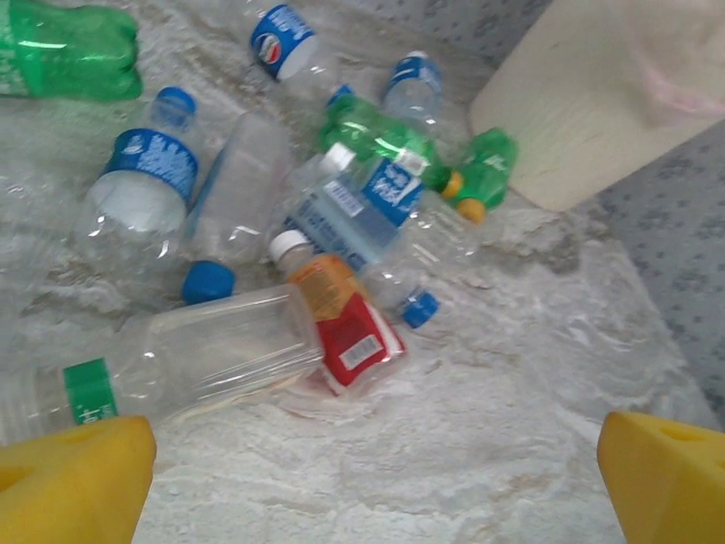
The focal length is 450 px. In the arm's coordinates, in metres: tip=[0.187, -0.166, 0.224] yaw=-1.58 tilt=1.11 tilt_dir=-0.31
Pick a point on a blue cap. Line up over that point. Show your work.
Blue cap: pixel (210, 280)
Spot straight below the gripper: (179, 513)
Offset right in the image ≈ -0.017 m, after correcting for the viewing angle (in raw pixels, the point is right of the landing spot)
Offset up in the image ≈ 0.127 m
Image right, in the arm's axes = (cos(yaw), sin(yaw)) = (cos(-1.58), sin(-1.58)) = (-0.009, -1.000)
Image up, in the arm's axes = (-sin(yaw), cos(yaw)) = (1.000, -0.009)
Move = offset right × image right + offset up × image up = -0.017 × (-0.009, -1.000) + 0.127 × (1.000, -0.009) = (0.127, 0.016) m
Goal = tip + move = (0.187, -0.166) + (0.127, 0.016) = (0.314, -0.150) m
Distance to move = √(0.127² + 0.016²) = 0.128 m
Lined up to begin with (within 0.02 m)? 0.128 ≥ 0.02, so no
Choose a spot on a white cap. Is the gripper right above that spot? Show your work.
White cap: pixel (290, 238)
Spot straight below the gripper: (179, 513)
Offset right in the image ≈ 0.034 m
Offset up in the image ≈ 0.186 m
Image right, in the arm's axes = (cos(yaw), sin(yaw)) = (cos(-1.58), sin(-1.58)) = (-0.009, -1.000)
Image up, in the arm's axes = (-sin(yaw), cos(yaw)) = (1.000, -0.009)
Move = offset right × image right + offset up × image up = 0.034 × (-0.009, -1.000) + 0.186 × (1.000, -0.009) = (0.186, -0.036) m
Goal = tip + move = (0.187, -0.166) + (0.186, -0.036) = (0.373, -0.202) m
Distance to move = √(0.186² + (-0.036)²) = 0.189 m
Lined up (within 0.02 m)? 0.189 ≥ 0.02, so no
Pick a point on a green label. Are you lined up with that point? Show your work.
Green label: pixel (88, 390)
Spot straight below the gripper: (179, 513)
Offset right in the image ≈ -0.061 m
Offset up in the image ≈ 0.047 m
Image right, in the arm's axes = (cos(yaw), sin(yaw)) = (cos(-1.58), sin(-1.58)) = (-0.009, -1.000)
Image up, in the arm's axes = (-sin(yaw), cos(yaw)) = (1.000, -0.009)
Move = offset right × image right + offset up × image up = -0.061 × (-0.009, -1.000) + 0.047 × (1.000, -0.009) = (0.048, 0.061) m
Goal = tip + move = (0.187, -0.166) + (0.048, 0.061) = (0.235, -0.105) m
Distance to move = √(0.048² + 0.061²) = 0.078 m
Lined up (within 0.02 m)? 0.078 ≥ 0.02, so no
